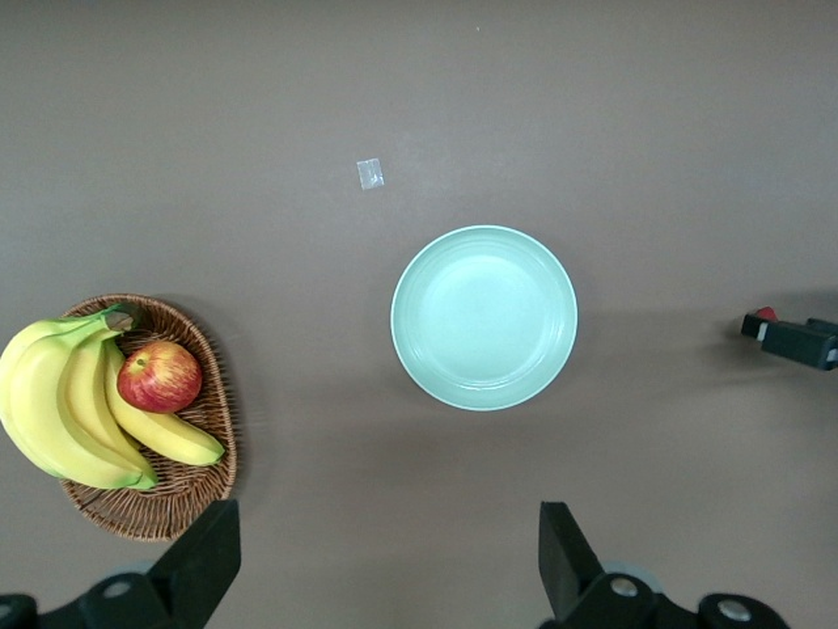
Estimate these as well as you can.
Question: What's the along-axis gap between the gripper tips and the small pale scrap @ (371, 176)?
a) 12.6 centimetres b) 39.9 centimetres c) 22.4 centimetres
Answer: b

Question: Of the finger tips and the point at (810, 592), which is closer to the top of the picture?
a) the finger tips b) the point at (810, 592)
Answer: a

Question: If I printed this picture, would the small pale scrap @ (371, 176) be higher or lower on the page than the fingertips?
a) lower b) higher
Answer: b

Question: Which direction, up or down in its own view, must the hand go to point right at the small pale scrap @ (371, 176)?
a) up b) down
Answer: a

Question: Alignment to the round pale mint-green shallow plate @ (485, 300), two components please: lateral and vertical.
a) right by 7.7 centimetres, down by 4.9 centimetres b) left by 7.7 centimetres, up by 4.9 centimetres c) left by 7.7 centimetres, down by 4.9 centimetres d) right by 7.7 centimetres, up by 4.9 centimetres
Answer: d

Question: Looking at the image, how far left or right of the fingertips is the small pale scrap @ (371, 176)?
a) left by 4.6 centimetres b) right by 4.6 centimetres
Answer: a

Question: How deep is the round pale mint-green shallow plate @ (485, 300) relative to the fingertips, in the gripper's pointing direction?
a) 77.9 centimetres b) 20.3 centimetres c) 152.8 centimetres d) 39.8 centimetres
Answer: d

